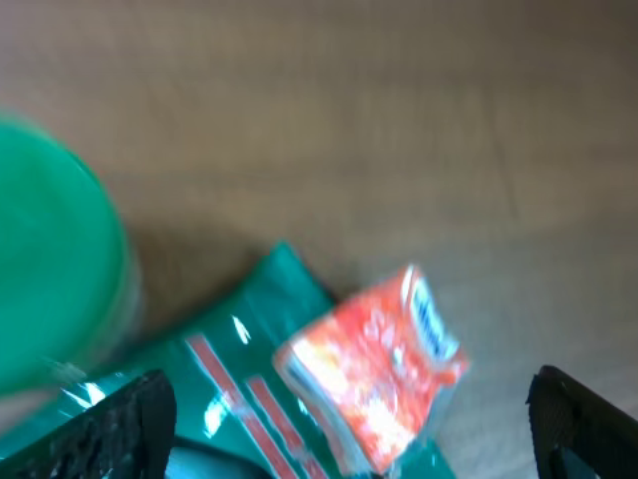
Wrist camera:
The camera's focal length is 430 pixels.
Q: Estimate the distance from the fingertips to the green-lidded jar.
A) 3.8 cm B) 0.9 cm C) 7.8 cm D) 1.8 cm
A: C
